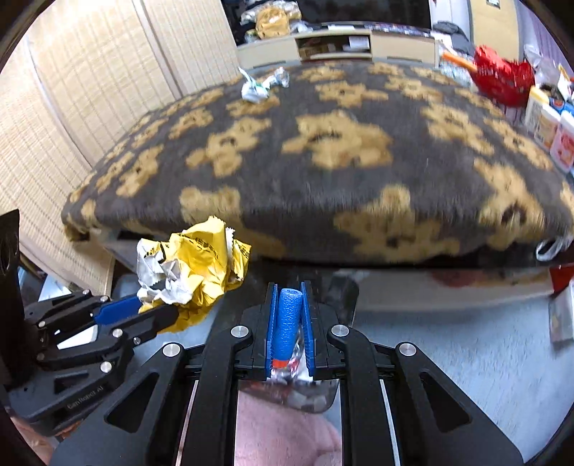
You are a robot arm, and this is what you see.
So which is further, pixel [451, 255] or the blue foam dart at [287, 323]?
pixel [451, 255]

So which is further, pixel [219, 97] or pixel [408, 161]?
pixel [219, 97]

So which is further, pixel [108, 174] or pixel [311, 241]?
pixel [108, 174]

